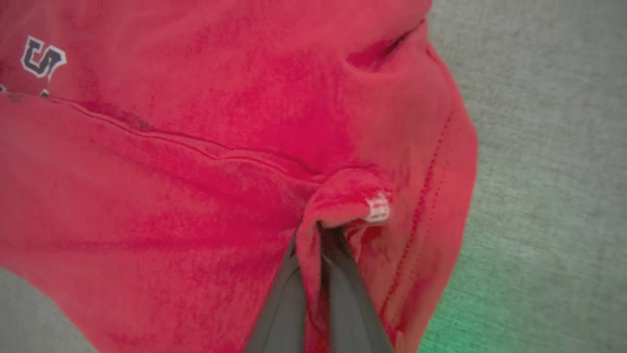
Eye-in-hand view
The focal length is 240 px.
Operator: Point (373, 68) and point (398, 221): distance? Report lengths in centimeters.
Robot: about 6.2 centimetres
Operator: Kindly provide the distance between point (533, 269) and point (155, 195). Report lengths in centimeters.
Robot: about 15.9 centimetres
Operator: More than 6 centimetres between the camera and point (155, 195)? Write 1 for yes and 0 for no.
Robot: 1
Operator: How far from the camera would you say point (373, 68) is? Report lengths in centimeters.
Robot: about 9.7 centimetres
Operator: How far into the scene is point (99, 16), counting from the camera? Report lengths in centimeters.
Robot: about 13.2 centimetres
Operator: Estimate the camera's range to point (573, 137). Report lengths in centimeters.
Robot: about 8.4 centimetres
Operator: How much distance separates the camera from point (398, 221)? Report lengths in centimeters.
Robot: about 8.9 centimetres
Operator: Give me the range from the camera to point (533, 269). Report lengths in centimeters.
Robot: about 8.1 centimetres
